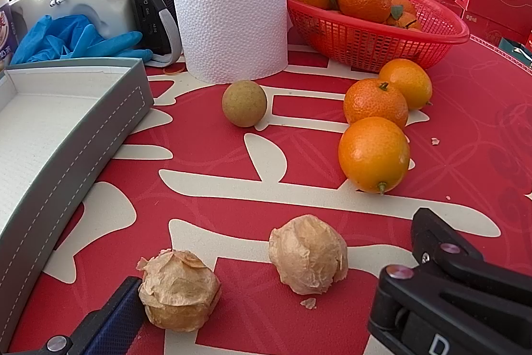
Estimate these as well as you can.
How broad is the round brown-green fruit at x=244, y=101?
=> about 2.5 centimetres
